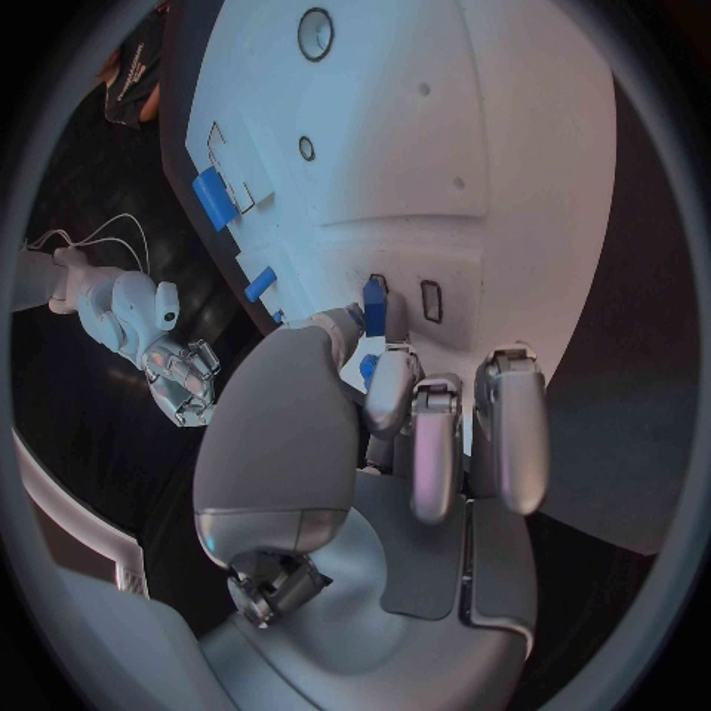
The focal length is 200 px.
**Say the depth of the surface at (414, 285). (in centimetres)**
Around 11.3 centimetres.

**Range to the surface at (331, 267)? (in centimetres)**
Around 15.6 centimetres.

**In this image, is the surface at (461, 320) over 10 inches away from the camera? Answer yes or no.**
No.

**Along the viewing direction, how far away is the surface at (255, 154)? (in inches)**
Around 4.7 inches.

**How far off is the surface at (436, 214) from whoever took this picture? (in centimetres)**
Around 7.7 centimetres.

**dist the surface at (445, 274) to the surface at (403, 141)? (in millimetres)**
Around 55 millimetres.

